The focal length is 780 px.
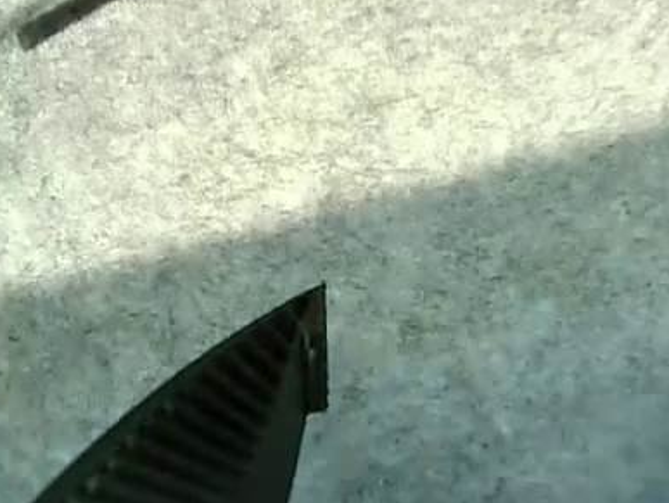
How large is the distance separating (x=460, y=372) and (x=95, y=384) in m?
0.075

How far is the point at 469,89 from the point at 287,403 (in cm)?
6.8

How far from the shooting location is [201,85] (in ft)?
0.503

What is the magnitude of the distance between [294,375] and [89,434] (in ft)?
0.230

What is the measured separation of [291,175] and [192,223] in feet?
0.074

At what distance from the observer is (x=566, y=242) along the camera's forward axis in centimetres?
14.4

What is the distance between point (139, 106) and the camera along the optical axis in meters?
0.156

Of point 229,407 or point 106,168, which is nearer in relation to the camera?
point 229,407

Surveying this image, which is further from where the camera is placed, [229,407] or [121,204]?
[121,204]

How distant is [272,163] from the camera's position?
0.501 feet

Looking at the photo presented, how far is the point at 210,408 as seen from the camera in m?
0.104

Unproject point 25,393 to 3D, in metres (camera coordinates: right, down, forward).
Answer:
(-0.064, 0.029, 0.169)

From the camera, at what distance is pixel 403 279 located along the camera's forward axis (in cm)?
15.1

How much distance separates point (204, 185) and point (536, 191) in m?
0.065

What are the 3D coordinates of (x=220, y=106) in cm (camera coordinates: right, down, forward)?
(-2.2, -2.9, 15.3)

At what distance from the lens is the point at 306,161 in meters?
0.152

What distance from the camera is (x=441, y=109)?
14.6 centimetres

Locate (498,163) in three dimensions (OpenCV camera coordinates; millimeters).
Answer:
(31, -17, 145)

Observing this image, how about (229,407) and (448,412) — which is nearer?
(229,407)

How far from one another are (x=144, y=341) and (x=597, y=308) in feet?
0.294

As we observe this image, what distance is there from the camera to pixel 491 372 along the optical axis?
150mm
